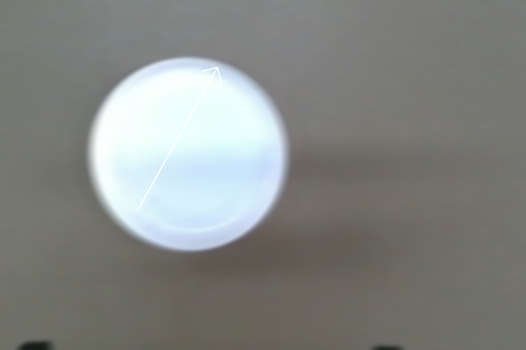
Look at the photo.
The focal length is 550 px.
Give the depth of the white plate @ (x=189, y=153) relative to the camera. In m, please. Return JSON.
{"estimate_m": 0.538}
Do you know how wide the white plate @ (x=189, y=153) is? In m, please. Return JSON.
{"estimate_m": 0.186}
